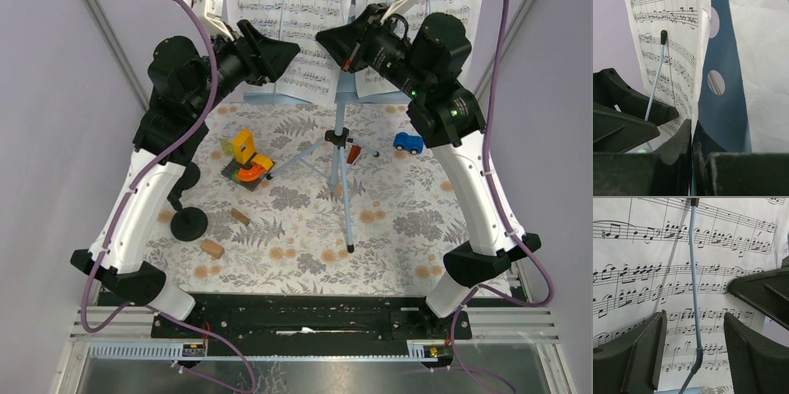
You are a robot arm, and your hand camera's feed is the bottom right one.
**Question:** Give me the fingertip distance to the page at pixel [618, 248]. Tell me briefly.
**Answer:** Close to 7.4 centimetres.

